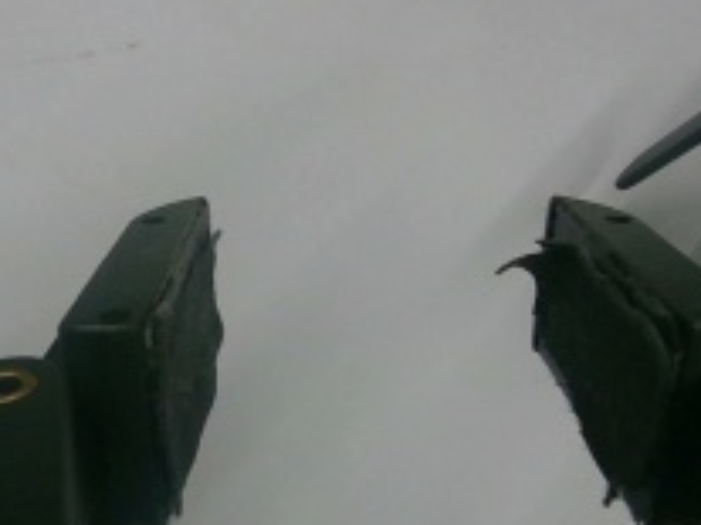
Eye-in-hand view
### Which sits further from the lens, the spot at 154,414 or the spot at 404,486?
spot at 404,486

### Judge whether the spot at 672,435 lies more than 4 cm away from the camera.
Yes.

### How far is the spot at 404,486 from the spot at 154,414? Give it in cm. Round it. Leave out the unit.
12

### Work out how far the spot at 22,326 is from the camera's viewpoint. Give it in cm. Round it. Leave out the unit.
18

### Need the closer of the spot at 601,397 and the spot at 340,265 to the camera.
spot at 601,397

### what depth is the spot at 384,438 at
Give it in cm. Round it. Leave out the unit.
19

